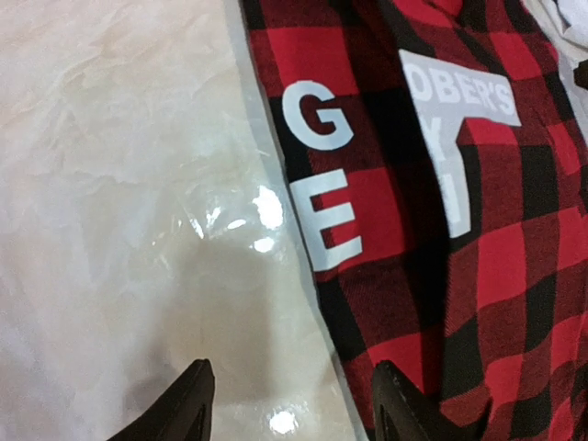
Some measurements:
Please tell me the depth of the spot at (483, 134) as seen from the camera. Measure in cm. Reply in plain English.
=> Relative to the camera, the spot at (483, 134) sits at a depth of 10.7 centimetres.
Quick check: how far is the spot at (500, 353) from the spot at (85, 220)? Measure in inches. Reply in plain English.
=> distance from the spot at (500, 353) to the spot at (85, 220) is roughly 7.9 inches
